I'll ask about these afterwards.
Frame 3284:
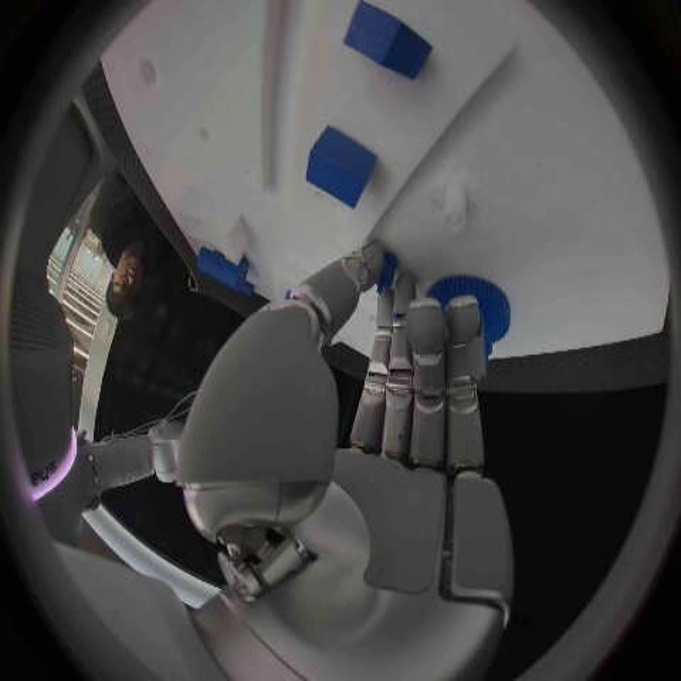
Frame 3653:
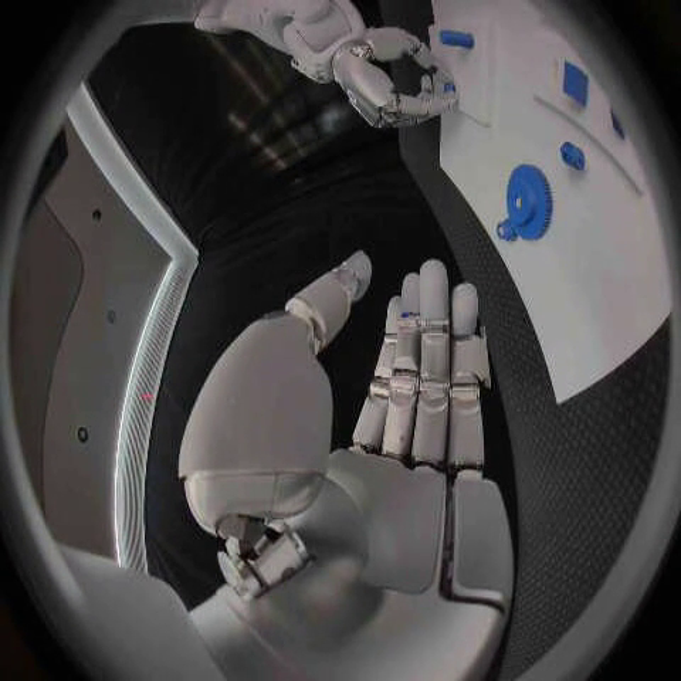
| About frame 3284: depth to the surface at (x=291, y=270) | 183 millimetres |
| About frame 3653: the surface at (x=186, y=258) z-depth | 1252 millimetres |
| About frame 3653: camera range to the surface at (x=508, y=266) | 181 millimetres |
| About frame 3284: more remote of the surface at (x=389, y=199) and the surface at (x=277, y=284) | The surface at (x=277, y=284) |
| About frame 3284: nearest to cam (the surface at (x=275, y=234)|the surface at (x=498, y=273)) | The surface at (x=498, y=273) |
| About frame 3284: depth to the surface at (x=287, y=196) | 102 millimetres |
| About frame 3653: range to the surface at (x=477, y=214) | 229 millimetres |
